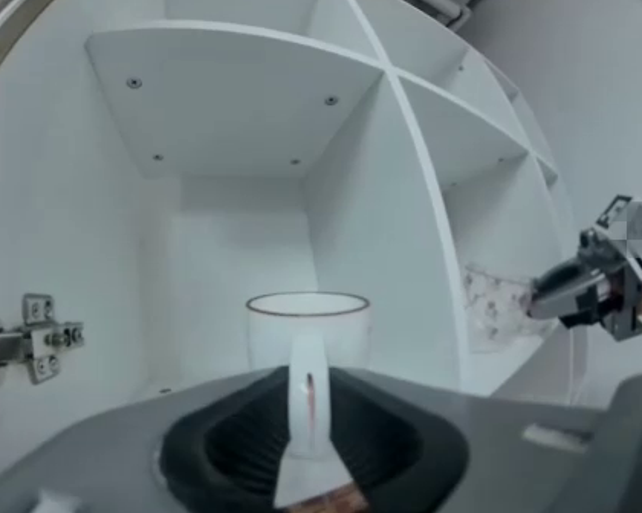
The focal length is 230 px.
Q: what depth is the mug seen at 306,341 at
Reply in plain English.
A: About 11.1 centimeters.
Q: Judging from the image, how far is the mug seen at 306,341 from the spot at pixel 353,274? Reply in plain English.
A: They're about 18.0 centimeters apart.
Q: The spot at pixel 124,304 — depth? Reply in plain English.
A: 19.2 centimeters from the camera.
